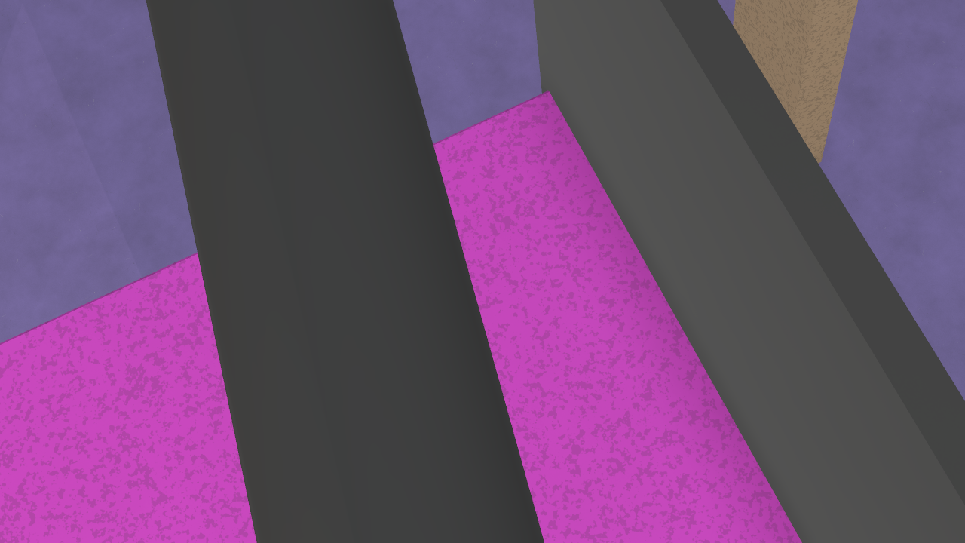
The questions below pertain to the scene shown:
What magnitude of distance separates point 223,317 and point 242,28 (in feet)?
0.228

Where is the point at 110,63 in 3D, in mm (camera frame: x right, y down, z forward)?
(-441, -246, 2159)

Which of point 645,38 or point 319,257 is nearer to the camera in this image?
point 319,257

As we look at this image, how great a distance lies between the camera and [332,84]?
0.421 meters

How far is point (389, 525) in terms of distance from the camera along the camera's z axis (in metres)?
0.371

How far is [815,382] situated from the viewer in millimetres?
767

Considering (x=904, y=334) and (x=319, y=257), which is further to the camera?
(x=904, y=334)

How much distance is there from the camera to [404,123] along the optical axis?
42.7 centimetres

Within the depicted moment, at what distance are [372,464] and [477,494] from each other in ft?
0.075

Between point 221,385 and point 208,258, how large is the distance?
1.922ft

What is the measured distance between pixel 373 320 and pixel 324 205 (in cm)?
3.1

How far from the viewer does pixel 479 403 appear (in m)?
0.395

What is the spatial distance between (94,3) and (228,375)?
1.864m

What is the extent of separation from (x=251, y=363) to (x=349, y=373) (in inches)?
1.00

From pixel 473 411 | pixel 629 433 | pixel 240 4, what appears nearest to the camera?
pixel 473 411

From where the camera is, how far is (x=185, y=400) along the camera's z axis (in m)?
0.993

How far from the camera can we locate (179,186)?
2.091 m

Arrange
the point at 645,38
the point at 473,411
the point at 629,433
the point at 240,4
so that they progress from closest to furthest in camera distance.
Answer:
the point at 473,411
the point at 240,4
the point at 645,38
the point at 629,433

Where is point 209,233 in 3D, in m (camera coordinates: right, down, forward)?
(-0.063, -0.009, 0.419)

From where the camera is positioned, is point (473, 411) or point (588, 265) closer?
point (473, 411)

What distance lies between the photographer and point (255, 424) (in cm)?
39.5

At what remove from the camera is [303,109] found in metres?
0.416

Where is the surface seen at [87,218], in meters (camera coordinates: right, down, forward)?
(-0.453, -0.061, 2.085)
